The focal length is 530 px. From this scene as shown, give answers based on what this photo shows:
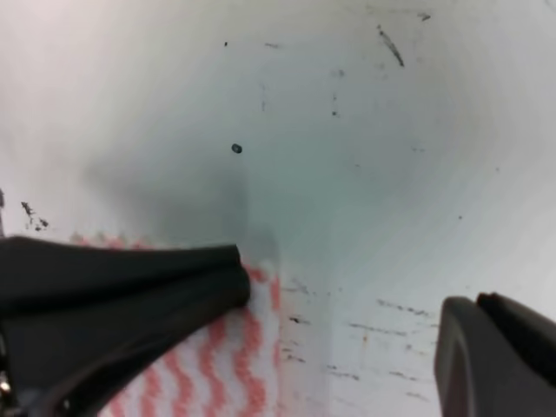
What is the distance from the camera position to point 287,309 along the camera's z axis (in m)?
0.193

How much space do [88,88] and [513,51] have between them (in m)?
0.147

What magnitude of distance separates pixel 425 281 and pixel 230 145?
0.081 metres

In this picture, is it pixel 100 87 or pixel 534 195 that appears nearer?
pixel 534 195

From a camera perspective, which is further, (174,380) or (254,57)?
(174,380)

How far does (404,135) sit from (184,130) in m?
0.078

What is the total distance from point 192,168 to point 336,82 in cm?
6.1

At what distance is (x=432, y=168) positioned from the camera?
165 mm

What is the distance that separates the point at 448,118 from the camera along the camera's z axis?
0.160 m

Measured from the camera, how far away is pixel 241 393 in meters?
0.207

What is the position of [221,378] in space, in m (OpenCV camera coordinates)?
(-0.019, 0.061, 0.209)

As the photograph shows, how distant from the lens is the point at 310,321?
0.628 ft

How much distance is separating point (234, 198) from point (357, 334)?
6.5cm

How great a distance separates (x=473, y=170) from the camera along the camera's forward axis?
0.161m

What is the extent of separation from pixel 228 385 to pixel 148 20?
5.48 inches

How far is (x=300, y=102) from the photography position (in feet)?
0.574

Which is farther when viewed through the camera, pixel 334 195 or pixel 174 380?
pixel 174 380

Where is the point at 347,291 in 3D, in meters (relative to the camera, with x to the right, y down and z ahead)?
(0.028, 0.023, 0.184)

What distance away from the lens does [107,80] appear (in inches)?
7.83

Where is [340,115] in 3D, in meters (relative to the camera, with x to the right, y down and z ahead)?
(0.023, -0.035, 0.172)

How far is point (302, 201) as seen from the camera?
183mm
